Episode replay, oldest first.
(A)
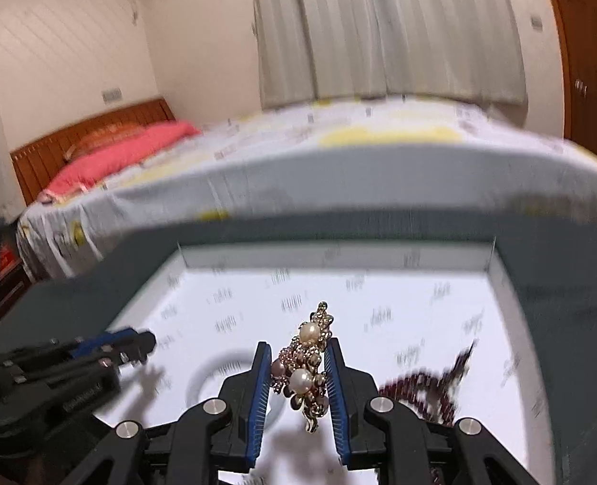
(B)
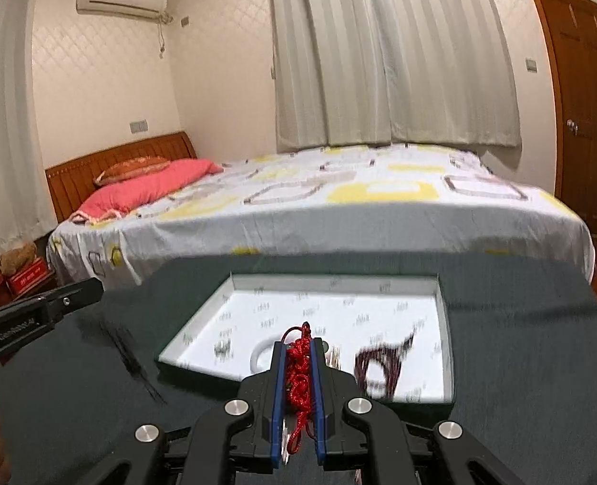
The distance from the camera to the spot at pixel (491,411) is 7.7 in.
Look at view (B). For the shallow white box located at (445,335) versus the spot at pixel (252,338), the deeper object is the spot at pixel (252,338).
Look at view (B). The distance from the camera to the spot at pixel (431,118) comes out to 63.4 in.
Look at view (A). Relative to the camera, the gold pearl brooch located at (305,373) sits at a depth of 4.0 in.
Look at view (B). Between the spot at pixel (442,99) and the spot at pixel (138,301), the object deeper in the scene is the spot at pixel (442,99).
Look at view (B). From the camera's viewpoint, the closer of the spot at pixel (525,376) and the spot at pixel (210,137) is the spot at pixel (525,376).
